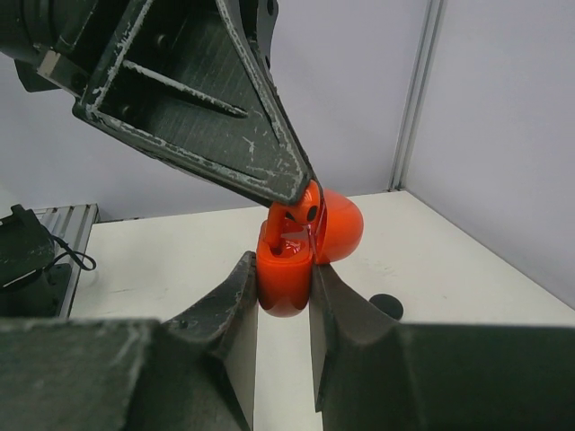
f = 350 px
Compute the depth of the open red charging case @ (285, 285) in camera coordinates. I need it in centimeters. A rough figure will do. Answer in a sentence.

The open red charging case @ (285, 285) has a depth from the camera of 12 cm.

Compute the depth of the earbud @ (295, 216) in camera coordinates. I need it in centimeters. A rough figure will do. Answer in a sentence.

The earbud @ (295, 216) has a depth from the camera of 12 cm.

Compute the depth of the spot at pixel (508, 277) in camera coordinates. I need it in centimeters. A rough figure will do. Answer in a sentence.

The spot at pixel (508, 277) has a depth from the camera of 58 cm.

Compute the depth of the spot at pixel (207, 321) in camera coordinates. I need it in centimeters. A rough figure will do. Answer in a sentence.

The spot at pixel (207, 321) has a depth from the camera of 8 cm.

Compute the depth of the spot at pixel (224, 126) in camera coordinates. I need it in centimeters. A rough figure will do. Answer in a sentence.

The spot at pixel (224, 126) has a depth from the camera of 12 cm.

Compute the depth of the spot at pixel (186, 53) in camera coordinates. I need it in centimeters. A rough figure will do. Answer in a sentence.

The spot at pixel (186, 53) has a depth from the camera of 13 cm.

